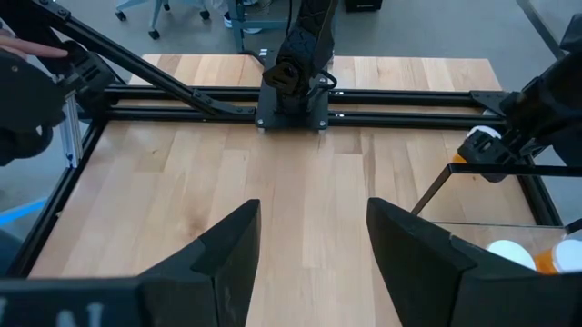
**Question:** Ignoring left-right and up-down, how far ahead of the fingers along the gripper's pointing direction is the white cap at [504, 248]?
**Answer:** 14.6 centimeters

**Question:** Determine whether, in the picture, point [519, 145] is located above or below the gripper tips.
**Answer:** above

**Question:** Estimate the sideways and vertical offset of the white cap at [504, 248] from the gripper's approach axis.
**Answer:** 20.6 centimeters to the right, 13.0 centimeters down

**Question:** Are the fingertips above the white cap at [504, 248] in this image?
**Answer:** yes

